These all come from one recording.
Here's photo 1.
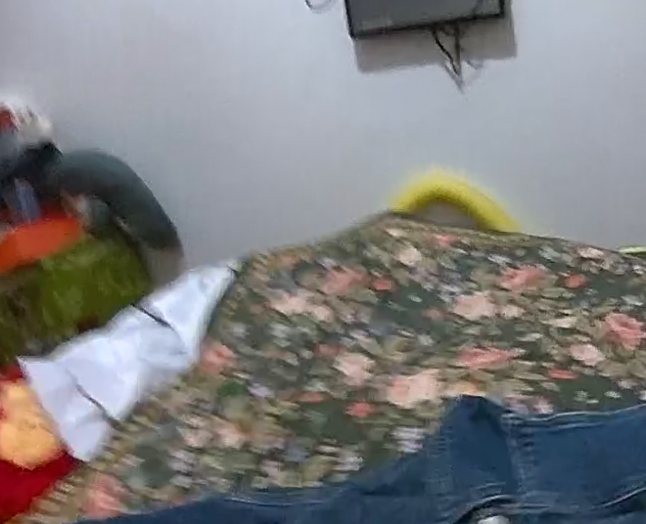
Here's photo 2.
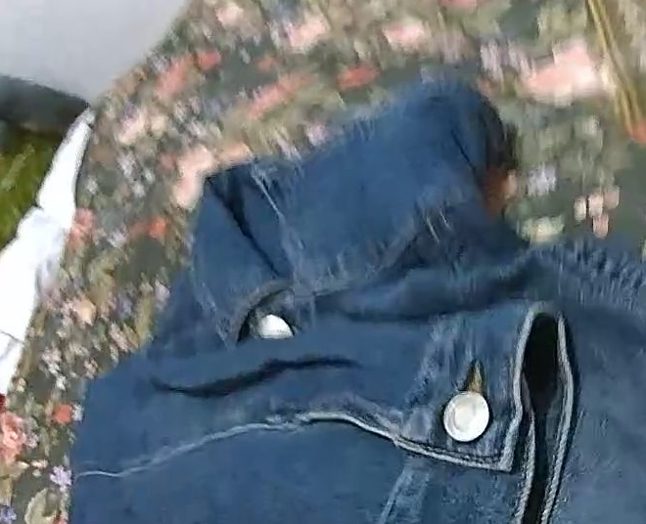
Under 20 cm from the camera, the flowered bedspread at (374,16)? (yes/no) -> No
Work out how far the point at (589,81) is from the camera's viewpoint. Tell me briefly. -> Roughly 31.3 cm.
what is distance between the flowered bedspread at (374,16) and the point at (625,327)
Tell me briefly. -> Estimated: 37.0 cm.
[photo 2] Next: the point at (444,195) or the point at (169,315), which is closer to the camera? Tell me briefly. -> the point at (444,195)
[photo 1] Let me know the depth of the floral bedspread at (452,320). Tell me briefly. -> Somewhere near 77.2 cm.
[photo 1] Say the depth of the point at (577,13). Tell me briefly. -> I'd say 134.5 cm.
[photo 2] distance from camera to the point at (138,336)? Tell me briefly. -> About 47.0 cm from the camera.
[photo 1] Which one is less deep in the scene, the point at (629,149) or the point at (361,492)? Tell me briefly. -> I'd say the point at (361,492).
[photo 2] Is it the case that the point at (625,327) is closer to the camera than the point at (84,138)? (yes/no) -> Yes
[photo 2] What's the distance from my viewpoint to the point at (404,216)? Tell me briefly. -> That's 24.4 cm.
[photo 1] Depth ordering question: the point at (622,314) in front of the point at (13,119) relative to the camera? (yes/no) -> Yes
